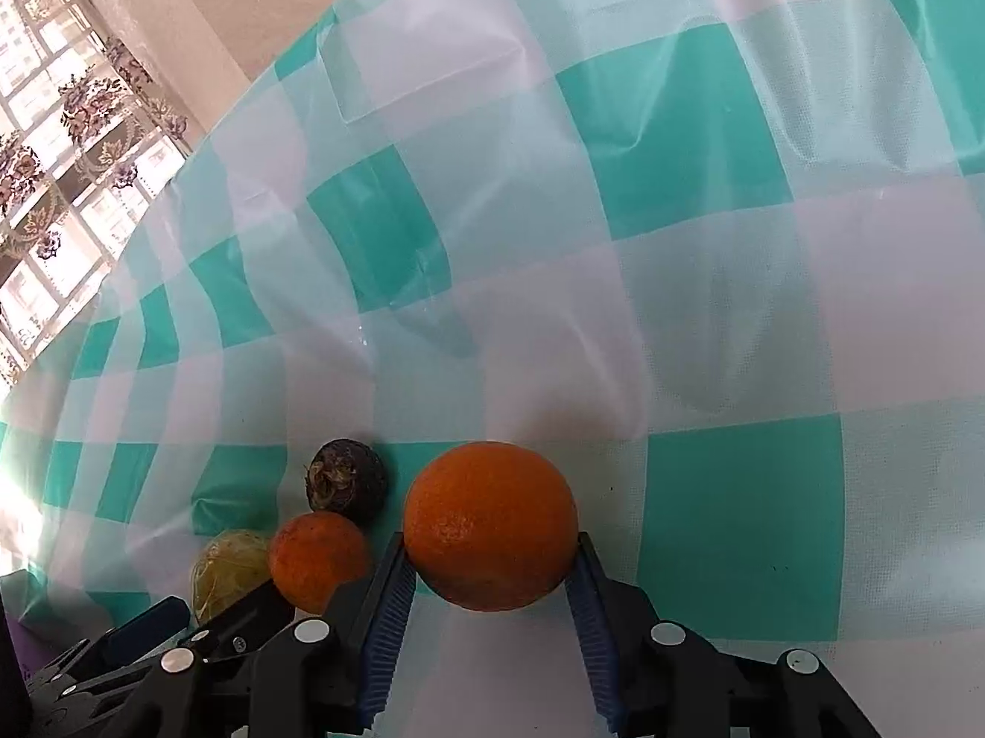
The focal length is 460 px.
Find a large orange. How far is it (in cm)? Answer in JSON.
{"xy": [489, 511], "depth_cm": 9.7}
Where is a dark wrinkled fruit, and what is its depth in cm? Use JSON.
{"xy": [344, 478], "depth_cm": 16.5}
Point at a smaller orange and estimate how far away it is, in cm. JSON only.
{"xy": [320, 552], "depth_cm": 14.1}
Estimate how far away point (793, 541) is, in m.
0.09
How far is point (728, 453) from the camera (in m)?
0.11
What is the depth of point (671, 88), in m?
0.09
